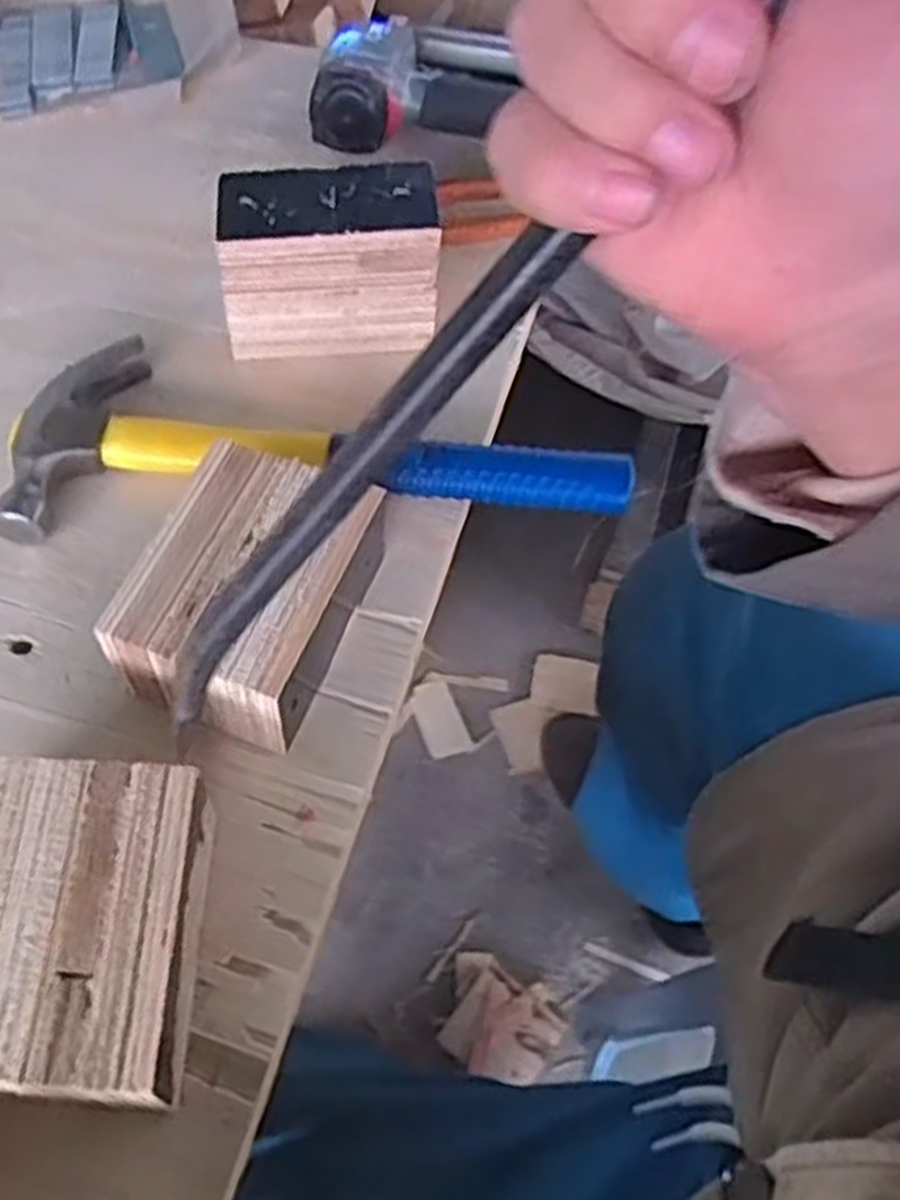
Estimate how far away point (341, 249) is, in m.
0.556
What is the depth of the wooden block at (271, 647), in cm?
48.9
